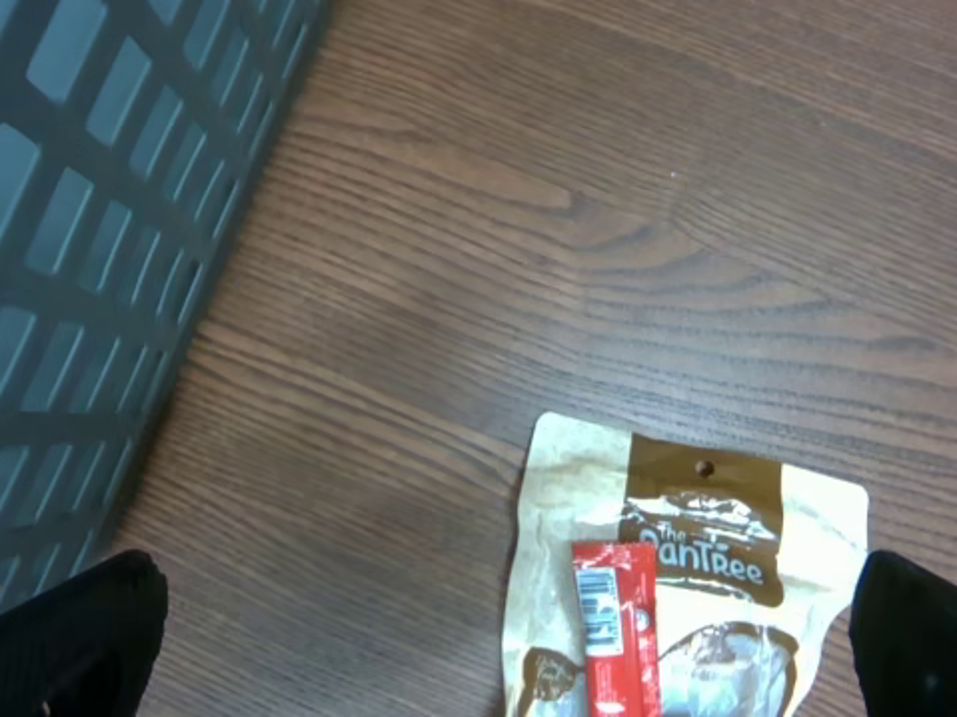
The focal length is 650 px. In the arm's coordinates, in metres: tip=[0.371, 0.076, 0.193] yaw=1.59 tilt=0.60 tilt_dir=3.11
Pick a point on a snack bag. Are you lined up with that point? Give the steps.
Snack bag: pixel (756, 526)
Where the gripper would land if lowered straight down: (478, 499)
Offset right in the picture ≈ 0.119 m
Offset up in the picture ≈ -0.009 m
Picture right, in the arm's axes = (cos(yaw), sin(yaw)) = (cos(1.59), sin(1.59)) = (-0.019, 1.000)
Picture up, in the arm's axes = (-sin(yaw), cos(yaw)) = (-1.000, -0.019)
Move = offset right × picture right + offset up × picture up = 0.119 × (-0.019, 1.000) + (-0.009) × (-1.000, -0.019) = (0.007, 0.119) m
Goal = tip + move = (0.371, 0.076) + (0.007, 0.119) = (0.378, 0.195) m
Length of the move = √(0.007² + 0.119²) = 0.119 m
Lined up (within 0.02 m)? 0.119 ≥ 0.02, so no
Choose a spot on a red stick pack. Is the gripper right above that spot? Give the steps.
Red stick pack: pixel (612, 566)
Where the gripper would land if lowered straight down: (478, 499)
Offset right in the picture ≈ 0.054 m
Offset up in the picture ≈ -0.024 m
Picture right, in the arm's axes = (cos(yaw), sin(yaw)) = (cos(1.59), sin(1.59)) = (-0.019, 1.000)
Picture up, in the arm's axes = (-sin(yaw), cos(yaw)) = (-1.000, -0.019)
Move = offset right × picture right + offset up × picture up = 0.054 × (-0.019, 1.000) + (-0.024) × (-1.000, -0.019) = (0.023, 0.054) m
Goal = tip + move = (0.371, 0.076) + (0.023, 0.054) = (0.394, 0.130) m
Length of the move = √(0.023² + 0.054²) = 0.059 m
Lined up (within 0.02 m)? 0.059 ≥ 0.02, so no
